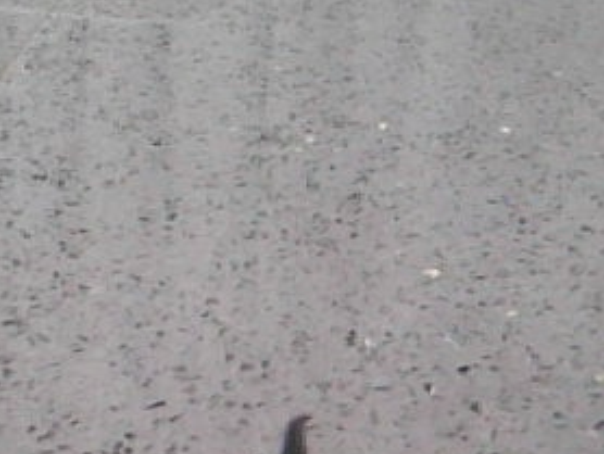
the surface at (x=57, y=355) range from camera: 210mm
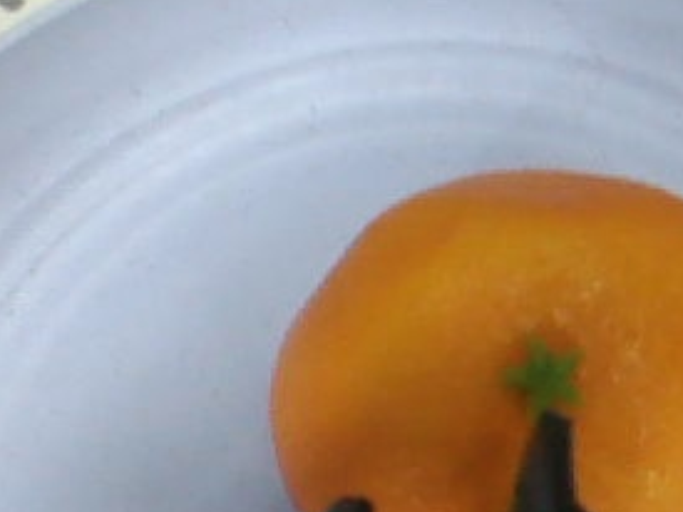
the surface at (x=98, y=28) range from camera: 215mm
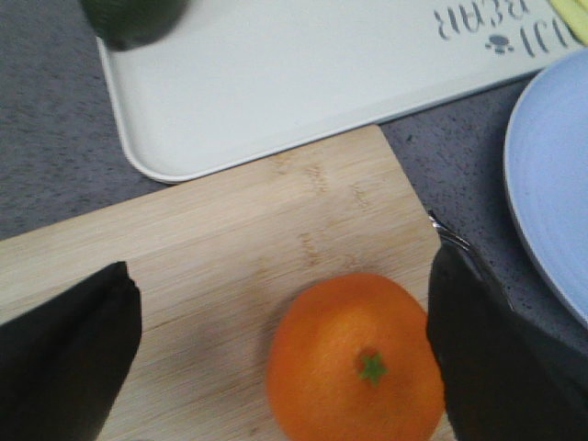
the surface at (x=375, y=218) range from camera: 248mm
